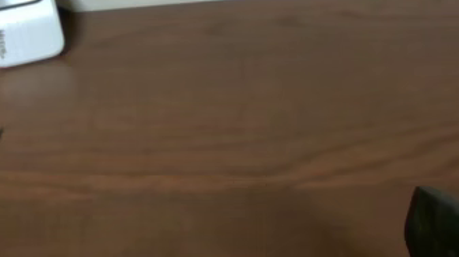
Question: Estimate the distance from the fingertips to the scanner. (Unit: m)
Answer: 0.434 m

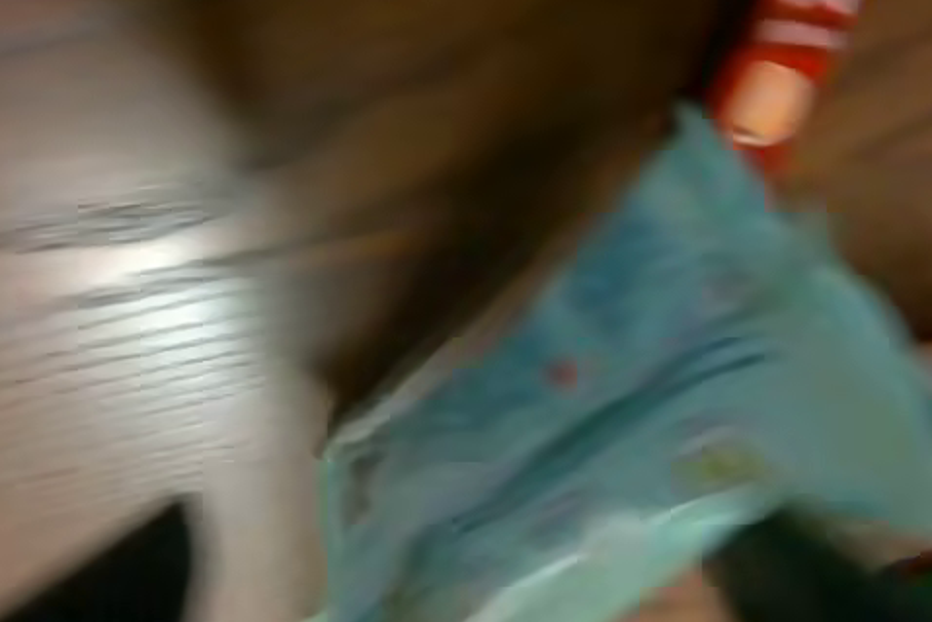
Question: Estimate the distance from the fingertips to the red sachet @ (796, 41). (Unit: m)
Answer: 0.116 m

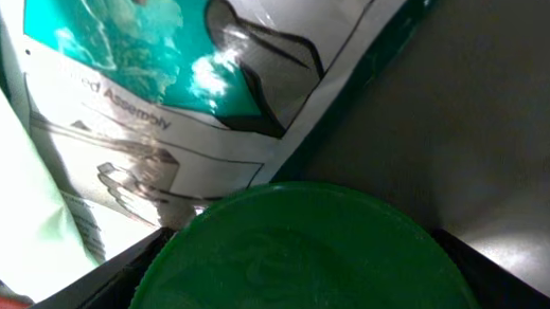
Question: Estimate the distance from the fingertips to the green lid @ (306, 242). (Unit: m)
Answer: 0.027 m

